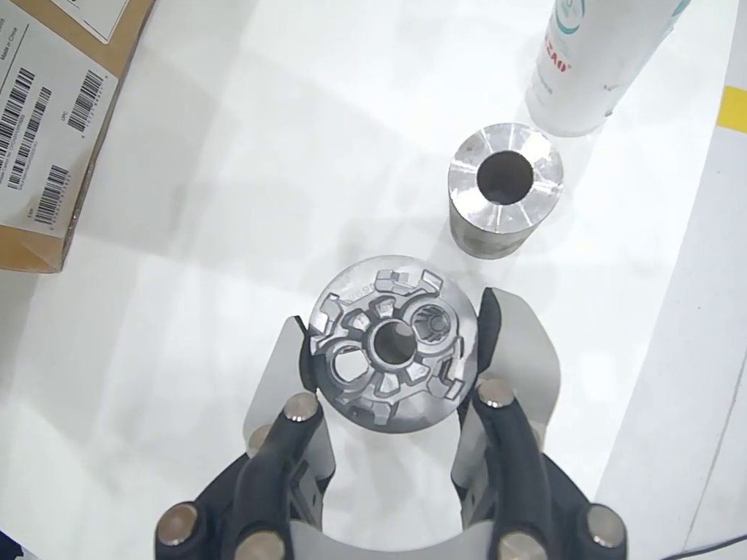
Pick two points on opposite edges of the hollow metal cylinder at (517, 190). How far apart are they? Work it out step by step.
Physical size ≈ 3.7 cm
Edges: (449, 190), (561, 190)
Size in the image = 561 - 449 = 112 px
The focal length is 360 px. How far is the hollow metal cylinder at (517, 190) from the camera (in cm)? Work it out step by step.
Depth = focal length · physical size / size in the image = 360 · 3.7 / 112 = 11.9 cm
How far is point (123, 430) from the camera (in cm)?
20.4
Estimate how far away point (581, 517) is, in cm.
6.7
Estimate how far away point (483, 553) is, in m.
0.060
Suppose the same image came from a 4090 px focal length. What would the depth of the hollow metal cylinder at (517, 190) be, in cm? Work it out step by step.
Depth = focal length · physical size / size in the image = 4090 · 3.7 / 112 = 135.1 cm
